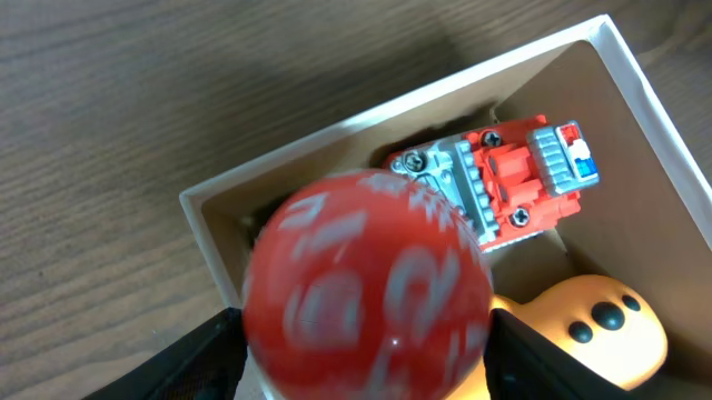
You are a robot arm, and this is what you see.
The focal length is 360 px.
Q: Along the gripper's pointing direction, how far is the fingertip plane from the orange toy at [619, 346]? In cm, please. Round it. Leave out the unit.
A: 5
Q: Gripper needs to go left or right to reach the orange toy at [619, 346]?
A: right
Q: In the gripper's own coordinates, how far up or down is the orange toy at [619, 346] from its approach axis? In cm, please. Round it. Leave out the unit. Use signs: + is down.
A: 6
